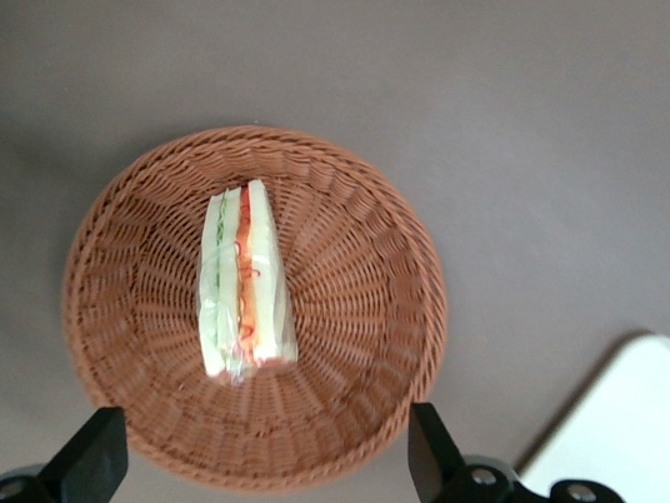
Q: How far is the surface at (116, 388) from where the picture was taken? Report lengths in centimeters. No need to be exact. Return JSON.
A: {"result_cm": 39}
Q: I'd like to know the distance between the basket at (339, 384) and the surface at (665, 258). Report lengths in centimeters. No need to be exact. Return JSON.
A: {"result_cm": 31}
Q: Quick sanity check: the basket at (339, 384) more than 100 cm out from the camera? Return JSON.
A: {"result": false}
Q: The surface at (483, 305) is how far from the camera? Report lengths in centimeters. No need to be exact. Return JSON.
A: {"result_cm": 43}
